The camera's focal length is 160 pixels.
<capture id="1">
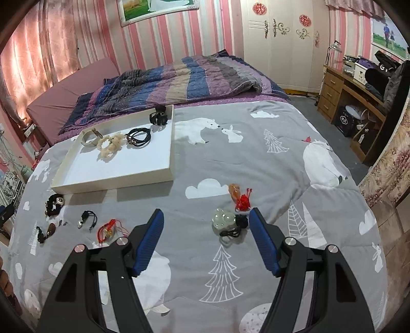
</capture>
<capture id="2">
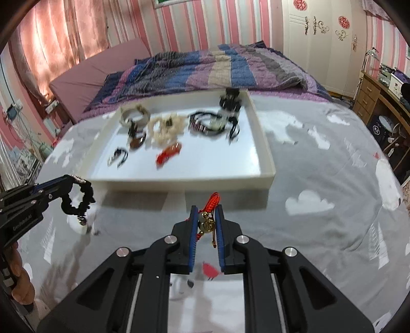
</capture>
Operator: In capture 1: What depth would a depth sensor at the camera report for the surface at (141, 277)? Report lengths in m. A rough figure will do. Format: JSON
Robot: {"result_m": 0.17}
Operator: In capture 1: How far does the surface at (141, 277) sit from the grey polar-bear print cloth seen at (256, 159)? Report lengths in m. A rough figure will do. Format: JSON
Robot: {"result_m": 0.28}
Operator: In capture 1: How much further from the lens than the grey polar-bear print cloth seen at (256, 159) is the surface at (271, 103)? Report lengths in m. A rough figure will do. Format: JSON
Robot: {"result_m": 0.15}
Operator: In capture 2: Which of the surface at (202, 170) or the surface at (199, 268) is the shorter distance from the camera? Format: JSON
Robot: {"result": "surface at (199, 268)"}
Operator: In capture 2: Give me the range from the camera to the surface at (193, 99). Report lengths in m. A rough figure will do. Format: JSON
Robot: {"result_m": 0.34}
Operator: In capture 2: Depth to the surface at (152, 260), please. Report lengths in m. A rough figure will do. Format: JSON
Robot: {"result_m": 0.06}
